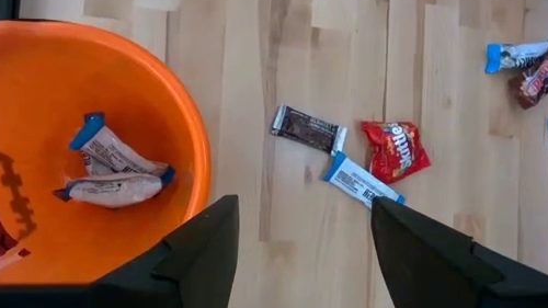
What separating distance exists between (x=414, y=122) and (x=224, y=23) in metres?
0.228

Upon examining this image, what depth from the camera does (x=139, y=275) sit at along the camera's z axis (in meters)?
0.061

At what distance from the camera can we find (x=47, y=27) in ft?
0.648

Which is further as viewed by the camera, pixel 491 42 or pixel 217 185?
pixel 491 42

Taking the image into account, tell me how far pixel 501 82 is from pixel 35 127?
0.474 m

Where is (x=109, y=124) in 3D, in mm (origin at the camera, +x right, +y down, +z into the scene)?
(-141, -25, 301)

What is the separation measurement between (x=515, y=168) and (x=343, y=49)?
248mm

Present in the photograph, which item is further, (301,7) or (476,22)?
(476,22)

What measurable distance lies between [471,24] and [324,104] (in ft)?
0.669

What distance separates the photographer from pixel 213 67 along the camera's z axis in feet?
1.139

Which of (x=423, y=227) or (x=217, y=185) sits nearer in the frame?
(x=423, y=227)

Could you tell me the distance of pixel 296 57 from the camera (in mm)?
363

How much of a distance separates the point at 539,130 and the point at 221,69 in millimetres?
380

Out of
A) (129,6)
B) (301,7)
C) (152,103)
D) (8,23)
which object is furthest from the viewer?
(301,7)

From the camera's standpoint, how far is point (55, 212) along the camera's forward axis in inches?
11.16

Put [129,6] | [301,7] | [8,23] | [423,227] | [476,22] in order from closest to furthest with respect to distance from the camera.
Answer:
1. [423,227]
2. [8,23]
3. [129,6]
4. [301,7]
5. [476,22]

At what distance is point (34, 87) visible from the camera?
241 mm

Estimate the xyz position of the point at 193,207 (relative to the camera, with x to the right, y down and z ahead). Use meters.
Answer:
(-0.048, 0.032, 0.214)

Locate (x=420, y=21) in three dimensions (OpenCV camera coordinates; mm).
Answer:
(163, -148, 391)

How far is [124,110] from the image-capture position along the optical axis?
292 millimetres

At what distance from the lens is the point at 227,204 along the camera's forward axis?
0.098 m

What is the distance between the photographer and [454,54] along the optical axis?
39.9 cm

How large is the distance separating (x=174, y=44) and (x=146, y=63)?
5.63 inches
